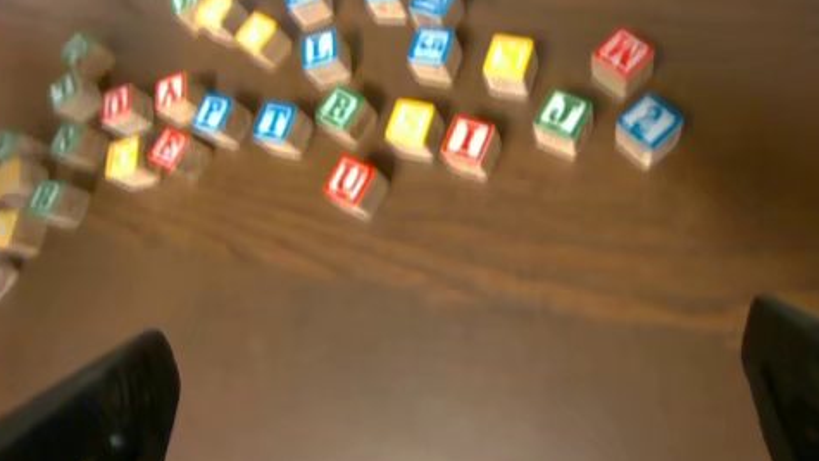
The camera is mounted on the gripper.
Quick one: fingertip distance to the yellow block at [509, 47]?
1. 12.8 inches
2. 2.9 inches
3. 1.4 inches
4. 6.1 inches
1.
